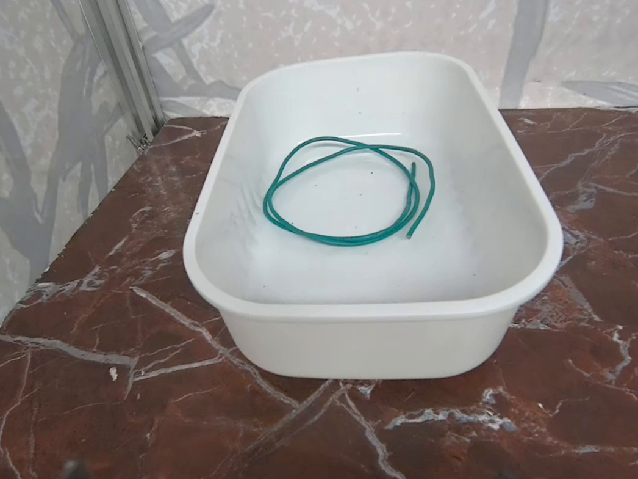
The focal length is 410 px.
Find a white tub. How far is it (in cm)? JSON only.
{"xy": [374, 311], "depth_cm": 15.3}
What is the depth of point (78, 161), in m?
0.41
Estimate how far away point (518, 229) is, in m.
0.19
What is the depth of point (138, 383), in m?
0.22
